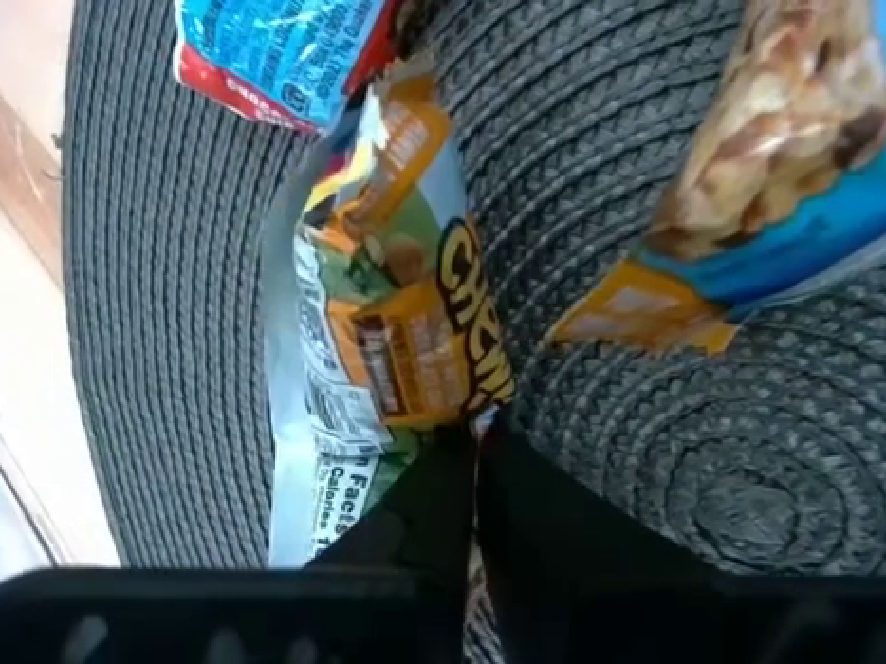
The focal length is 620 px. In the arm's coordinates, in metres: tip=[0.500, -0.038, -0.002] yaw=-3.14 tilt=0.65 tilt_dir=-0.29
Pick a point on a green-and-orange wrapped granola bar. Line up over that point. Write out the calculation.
Green-and-orange wrapped granola bar: pixel (378, 351)
Going straight down, the gripper lands at: (479, 455)
Gap right in the image ≈ -0.002 m
Gap up in the image ≈ 0.022 m
Image right, in the arm's axes = (cos(yaw), sin(yaw)) = (cos(-3.14), sin(-3.14)) = (-1.000, -0.002)
Image up, in the arm's axes = (-sin(yaw), cos(yaw)) = (0.002, -1.000)
Move = gap right × image right + gap up × image up = -0.002 × (-1.000, -0.002) + 0.022 × (0.002, -1.000) = (0.002, -0.022) m
Target = tip + move = (0.500, -0.038) + (0.002, -0.022) = (0.502, -0.060) m
Length of the move = √(0.002² + (-0.022)²) = 0.022 m
Lined up already (within 0.02 m)? 0.022 ≥ 0.02, so no
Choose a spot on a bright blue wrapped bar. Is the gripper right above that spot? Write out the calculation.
Bright blue wrapped bar: pixel (814, 131)
Going straight down, the gripper lands at: (479, 455)
Gap right in the image ≈ 0.049 m
Gap up in the image ≈ 0.046 m
Image right, in the arm's axes = (cos(yaw), sin(yaw)) = (cos(-3.14), sin(-3.14)) = (-1.000, -0.002)
Image up, in the arm's axes = (-sin(yaw), cos(yaw)) = (0.002, -1.000)
Move = gap right × image right + gap up × image up = 0.049 × (-1.000, -0.002) + 0.046 × (0.002, -1.000) = (-0.049, -0.046) m
Target = tip + move = (0.500, -0.038) + (-0.049, -0.046) = (0.451, -0.084) m
Length of the move = √((-0.049)² + (-0.046)²) = 0.067 m
Lined up (within 0.02 m)? 0.067 ≥ 0.02, so no
